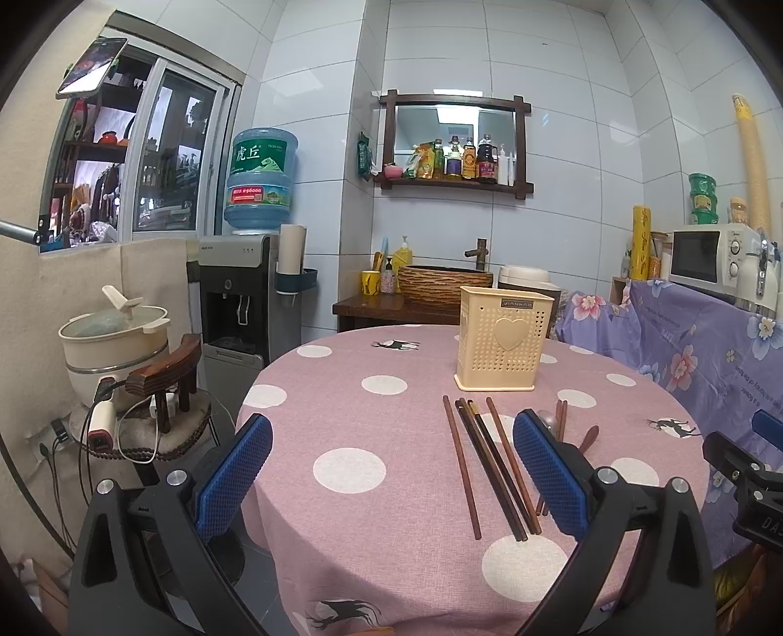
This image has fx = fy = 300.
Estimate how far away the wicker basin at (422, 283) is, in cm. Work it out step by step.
Real span ≈ 13.7 cm
Edges: (444, 305), (446, 267)
Span in pixels = sqrt((446 - 444)^2 + (305 - 267)^2) = 38 px
Depth = focal length * real span / span in pixels = 300 * 13.7 / 38 = 108.2 cm
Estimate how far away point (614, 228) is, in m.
1.190
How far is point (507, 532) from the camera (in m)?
0.191
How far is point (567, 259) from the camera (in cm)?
129.9
